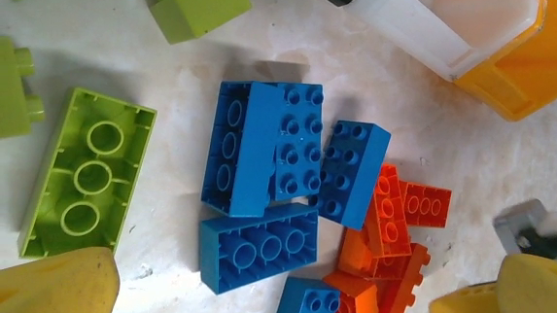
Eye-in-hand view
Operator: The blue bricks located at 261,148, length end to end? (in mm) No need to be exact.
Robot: 62
